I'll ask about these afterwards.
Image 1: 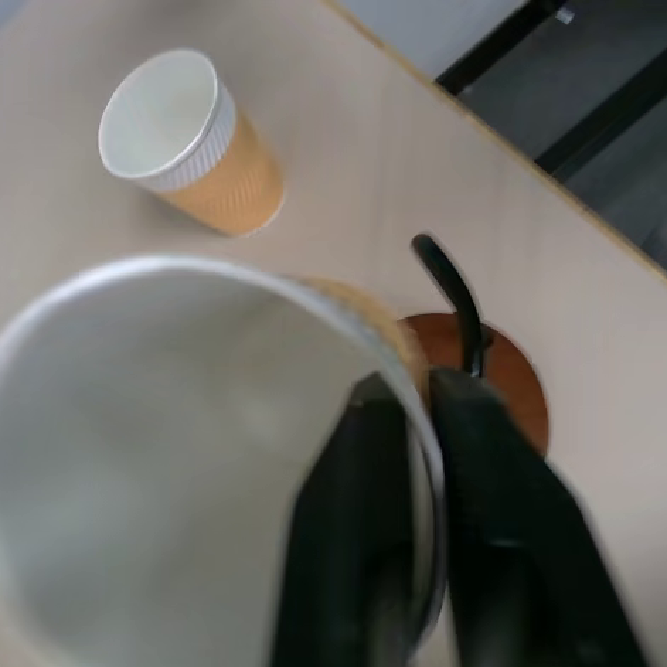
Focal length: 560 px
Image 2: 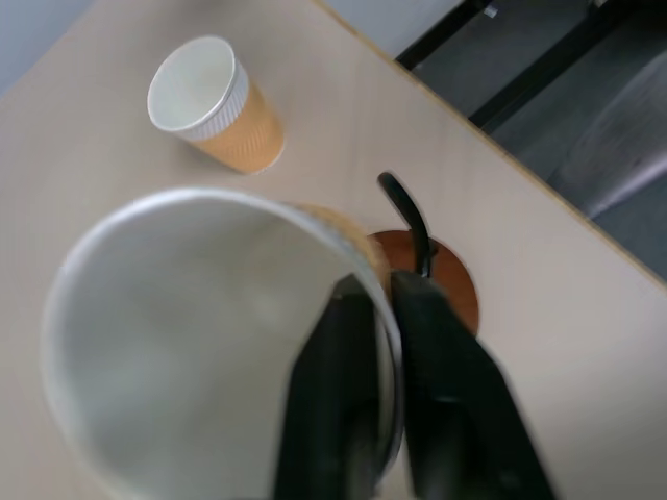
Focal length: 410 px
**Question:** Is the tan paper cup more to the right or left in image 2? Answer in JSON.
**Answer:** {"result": "left"}

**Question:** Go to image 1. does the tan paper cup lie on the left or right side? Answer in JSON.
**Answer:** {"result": "left"}

